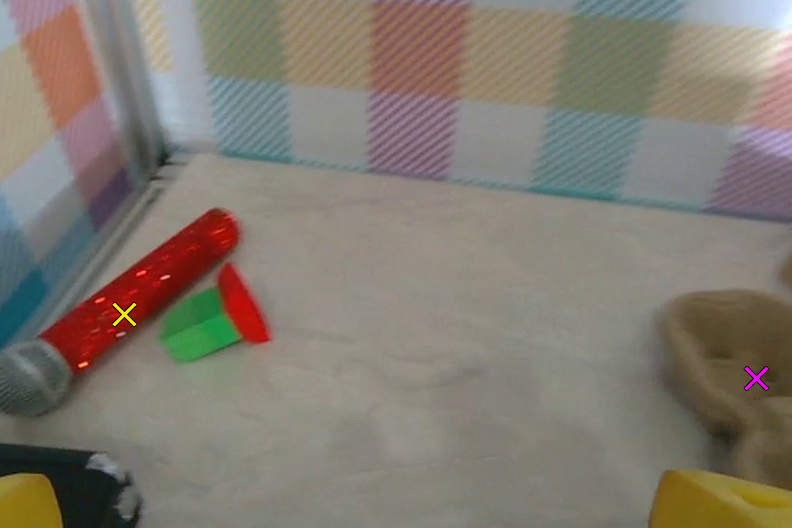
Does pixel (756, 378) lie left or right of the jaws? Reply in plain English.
To bring the tool in line with pixel (756, 378), nudge it right.
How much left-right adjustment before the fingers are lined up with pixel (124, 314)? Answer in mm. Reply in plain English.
Centering the tool tip on pixel (124, 314) calls for a sideways translation of 165 millimeters left.
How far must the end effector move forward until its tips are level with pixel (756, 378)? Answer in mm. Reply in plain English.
The gripper's remaining advance to be level with pixel (756, 378) is 270 millimeters.
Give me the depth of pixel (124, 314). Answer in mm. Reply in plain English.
Seen from the camera, pixel (124, 314) lies at a depth of 436 millimeters.
